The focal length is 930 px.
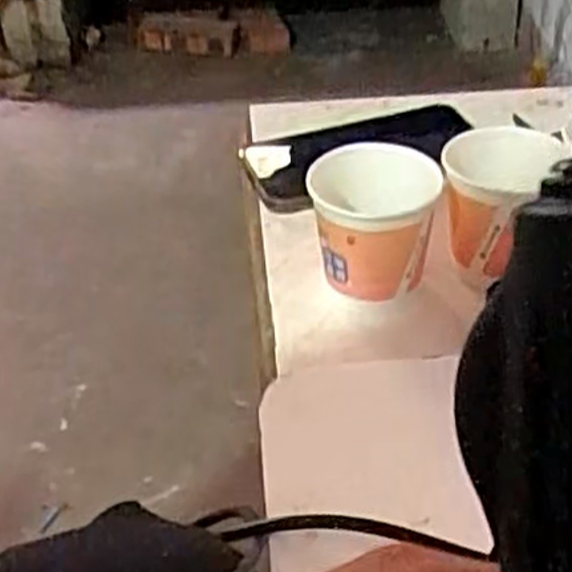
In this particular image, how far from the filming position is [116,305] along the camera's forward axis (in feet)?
5.157

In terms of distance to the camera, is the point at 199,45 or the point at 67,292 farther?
the point at 199,45

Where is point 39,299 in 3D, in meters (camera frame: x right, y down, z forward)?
(-0.417, 0.025, 1.632)

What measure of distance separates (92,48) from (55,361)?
104.2 centimetres

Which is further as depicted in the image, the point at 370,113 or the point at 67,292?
the point at 67,292

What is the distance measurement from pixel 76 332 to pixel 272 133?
0.979 m

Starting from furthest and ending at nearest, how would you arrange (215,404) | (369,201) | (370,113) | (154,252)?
(154,252) → (215,404) → (370,113) → (369,201)

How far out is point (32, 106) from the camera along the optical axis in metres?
1.997

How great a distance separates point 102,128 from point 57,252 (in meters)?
0.409

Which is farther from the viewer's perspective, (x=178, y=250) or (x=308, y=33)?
(x=308, y=33)

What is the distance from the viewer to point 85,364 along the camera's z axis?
4.948 ft

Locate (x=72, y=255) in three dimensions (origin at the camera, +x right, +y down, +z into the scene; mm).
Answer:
(-366, -51, 1656)

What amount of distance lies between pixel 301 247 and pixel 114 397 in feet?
3.082

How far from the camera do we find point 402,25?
7.956 feet

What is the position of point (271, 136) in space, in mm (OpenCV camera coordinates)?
(-9, -103, 651)

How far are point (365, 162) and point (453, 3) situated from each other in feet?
6.655

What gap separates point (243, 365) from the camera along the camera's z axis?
1427 millimetres

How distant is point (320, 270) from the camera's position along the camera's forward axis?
21.29 inches

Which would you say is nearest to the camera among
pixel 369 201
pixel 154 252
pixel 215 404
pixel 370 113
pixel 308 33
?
pixel 369 201

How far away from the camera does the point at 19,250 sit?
1.717 metres

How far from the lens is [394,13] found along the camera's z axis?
2365 millimetres

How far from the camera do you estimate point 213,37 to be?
7.353 feet

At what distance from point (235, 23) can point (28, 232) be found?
2.603 ft
